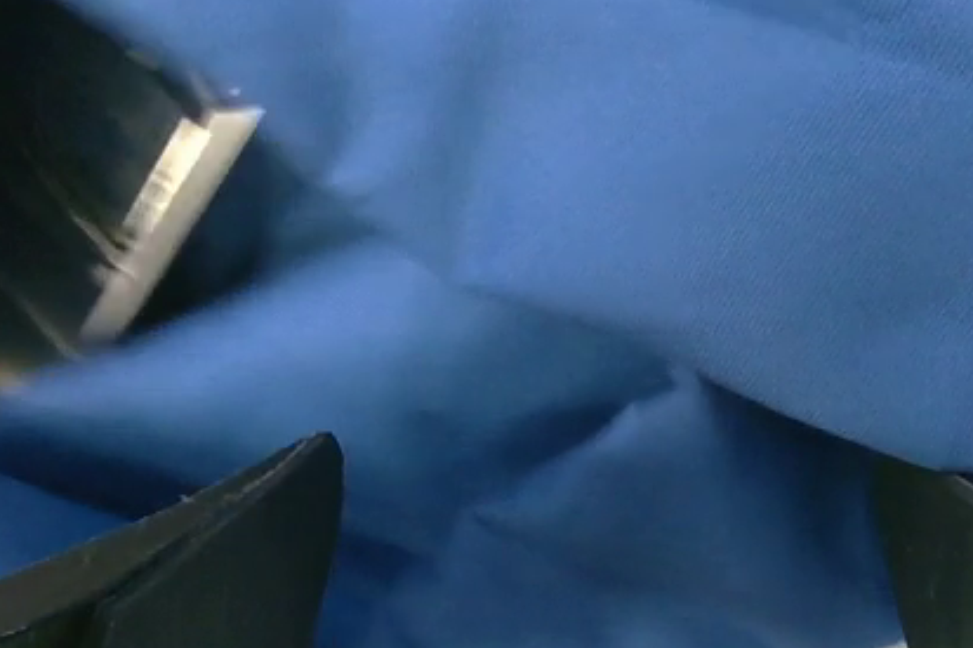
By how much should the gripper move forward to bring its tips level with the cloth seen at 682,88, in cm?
3 cm.

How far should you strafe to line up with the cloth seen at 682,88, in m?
Right 0.01 m.

